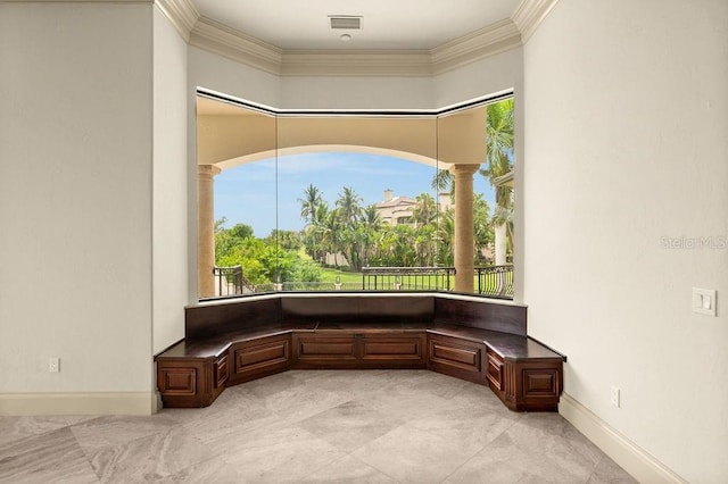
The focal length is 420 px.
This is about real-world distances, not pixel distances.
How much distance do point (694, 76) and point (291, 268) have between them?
3.88m

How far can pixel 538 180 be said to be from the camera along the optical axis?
370 centimetres

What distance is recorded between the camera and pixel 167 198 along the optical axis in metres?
3.61

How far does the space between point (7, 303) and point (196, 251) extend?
1.46 m

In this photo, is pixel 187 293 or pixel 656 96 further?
pixel 187 293

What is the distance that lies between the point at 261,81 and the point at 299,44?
57cm

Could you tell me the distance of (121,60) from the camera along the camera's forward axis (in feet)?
10.9

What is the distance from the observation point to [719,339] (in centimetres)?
189

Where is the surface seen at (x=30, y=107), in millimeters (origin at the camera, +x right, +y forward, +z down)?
(-2640, 3299, -1066)

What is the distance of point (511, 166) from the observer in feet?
13.6

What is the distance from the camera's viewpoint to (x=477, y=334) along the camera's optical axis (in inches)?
161

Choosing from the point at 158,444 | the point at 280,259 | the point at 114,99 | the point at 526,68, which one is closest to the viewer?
the point at 158,444

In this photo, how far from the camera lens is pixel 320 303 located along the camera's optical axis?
4770 millimetres

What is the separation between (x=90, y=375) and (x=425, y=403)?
107 inches

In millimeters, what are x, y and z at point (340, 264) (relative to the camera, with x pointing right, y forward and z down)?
(-275, 4918, 261)

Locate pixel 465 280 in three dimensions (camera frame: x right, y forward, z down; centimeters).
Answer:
(112, 458, 42)

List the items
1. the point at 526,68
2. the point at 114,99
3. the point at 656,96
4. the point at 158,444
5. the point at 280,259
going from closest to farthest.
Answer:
the point at 656,96 → the point at 158,444 → the point at 114,99 → the point at 526,68 → the point at 280,259

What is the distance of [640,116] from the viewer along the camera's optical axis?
2.37m

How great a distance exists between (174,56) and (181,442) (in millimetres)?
3186

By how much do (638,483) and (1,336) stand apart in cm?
455

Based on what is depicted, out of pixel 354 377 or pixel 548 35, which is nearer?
pixel 548 35

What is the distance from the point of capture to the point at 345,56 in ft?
15.1

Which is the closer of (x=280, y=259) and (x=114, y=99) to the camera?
(x=114, y=99)
